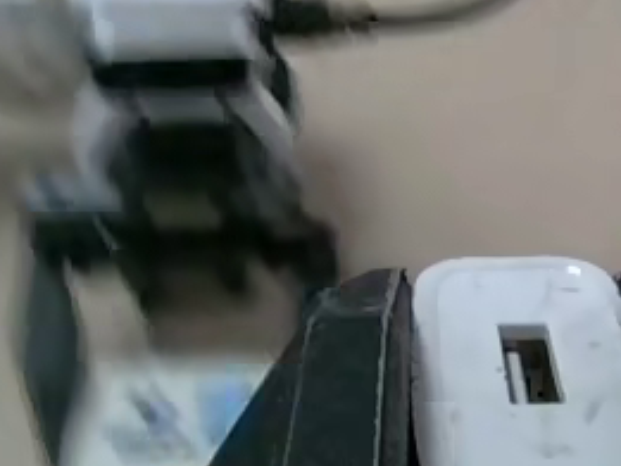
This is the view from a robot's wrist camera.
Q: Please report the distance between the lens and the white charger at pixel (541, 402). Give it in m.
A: It's about 0.080 metres away.
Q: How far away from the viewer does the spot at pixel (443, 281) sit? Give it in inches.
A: I'd say 3.7 inches.
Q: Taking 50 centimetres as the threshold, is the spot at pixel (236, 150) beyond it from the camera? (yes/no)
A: No
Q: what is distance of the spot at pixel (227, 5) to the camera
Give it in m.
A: Around 0.254 metres.
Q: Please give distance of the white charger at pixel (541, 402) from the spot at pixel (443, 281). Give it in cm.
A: Roughly 1.8 centimetres.
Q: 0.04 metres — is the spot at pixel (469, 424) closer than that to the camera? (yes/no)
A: No
